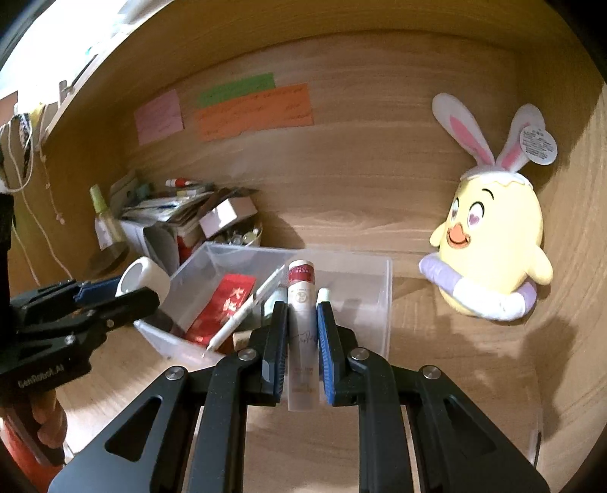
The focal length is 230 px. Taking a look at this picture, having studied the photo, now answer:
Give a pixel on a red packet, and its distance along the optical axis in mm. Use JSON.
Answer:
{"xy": [224, 307], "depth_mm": 276}

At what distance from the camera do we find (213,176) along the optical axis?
39.5 cm

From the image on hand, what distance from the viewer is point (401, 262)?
35.2 cm

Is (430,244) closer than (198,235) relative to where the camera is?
Yes

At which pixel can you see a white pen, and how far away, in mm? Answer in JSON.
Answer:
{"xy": [247, 311], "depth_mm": 248}

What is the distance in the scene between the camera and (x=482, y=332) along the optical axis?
21.2 centimetres

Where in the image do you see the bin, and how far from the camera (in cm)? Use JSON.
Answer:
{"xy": [385, 303], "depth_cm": 20.2}

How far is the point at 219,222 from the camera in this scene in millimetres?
351

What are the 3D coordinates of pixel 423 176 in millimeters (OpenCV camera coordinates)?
(179, -108, 291)

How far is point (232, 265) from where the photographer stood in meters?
0.332

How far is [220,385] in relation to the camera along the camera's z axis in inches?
2.44

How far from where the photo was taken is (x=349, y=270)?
0.274 metres

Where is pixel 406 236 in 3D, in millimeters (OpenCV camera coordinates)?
(175, -24, 352)

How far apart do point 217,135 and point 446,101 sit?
354 millimetres

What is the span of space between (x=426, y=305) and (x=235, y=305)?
248 mm

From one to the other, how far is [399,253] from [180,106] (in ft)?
1.549

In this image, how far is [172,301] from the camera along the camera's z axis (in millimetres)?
264

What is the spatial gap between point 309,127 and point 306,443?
38.1cm

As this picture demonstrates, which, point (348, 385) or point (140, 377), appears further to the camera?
point (140, 377)

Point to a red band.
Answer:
(301,273)

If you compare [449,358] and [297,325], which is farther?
[449,358]
